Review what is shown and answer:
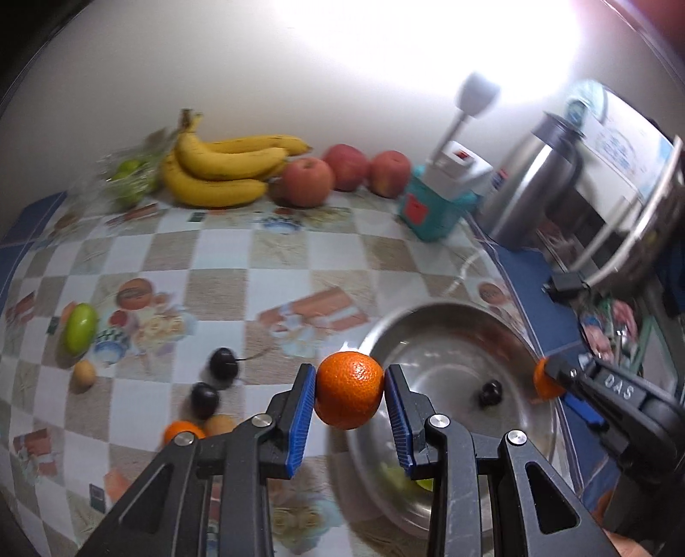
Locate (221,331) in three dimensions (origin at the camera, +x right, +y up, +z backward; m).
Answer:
(-0.113, -0.027, -0.217)

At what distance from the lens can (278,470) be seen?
0.063 m

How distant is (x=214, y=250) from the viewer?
0.862 feet

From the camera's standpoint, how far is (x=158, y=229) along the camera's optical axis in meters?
0.262

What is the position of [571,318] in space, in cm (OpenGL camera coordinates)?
(41.8, -3.2, -35.6)

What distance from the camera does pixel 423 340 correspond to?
25.4cm

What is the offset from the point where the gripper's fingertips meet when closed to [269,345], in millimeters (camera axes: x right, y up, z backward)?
(-67, -4, -90)

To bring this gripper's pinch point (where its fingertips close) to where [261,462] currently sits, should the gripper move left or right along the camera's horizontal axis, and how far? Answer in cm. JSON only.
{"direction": "left", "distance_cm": 2.4}

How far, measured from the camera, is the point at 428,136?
40.8 centimetres

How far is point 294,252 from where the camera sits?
0.940 ft

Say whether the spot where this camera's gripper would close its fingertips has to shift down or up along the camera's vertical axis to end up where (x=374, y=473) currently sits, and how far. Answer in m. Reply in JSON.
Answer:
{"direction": "down", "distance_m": 0.091}

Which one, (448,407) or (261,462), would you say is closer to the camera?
(261,462)

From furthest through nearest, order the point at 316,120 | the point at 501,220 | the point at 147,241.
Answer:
the point at 501,220, the point at 316,120, the point at 147,241

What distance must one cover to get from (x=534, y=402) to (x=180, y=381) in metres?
0.353

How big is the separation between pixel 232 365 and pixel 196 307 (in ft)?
0.259

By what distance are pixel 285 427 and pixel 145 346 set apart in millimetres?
202

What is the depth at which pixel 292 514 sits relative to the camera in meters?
0.143

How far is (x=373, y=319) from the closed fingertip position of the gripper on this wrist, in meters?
0.132

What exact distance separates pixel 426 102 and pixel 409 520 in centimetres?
56.3

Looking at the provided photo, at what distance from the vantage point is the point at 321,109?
0.346 metres

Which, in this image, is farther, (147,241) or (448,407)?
(147,241)

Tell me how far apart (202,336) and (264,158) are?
0.233m

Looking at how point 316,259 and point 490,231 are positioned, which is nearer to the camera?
point 316,259

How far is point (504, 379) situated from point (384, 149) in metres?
0.417

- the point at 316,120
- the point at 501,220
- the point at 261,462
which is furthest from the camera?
the point at 501,220

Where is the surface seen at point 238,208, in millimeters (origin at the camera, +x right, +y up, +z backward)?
(-144, 124, -314)

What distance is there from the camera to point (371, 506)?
0.158 m
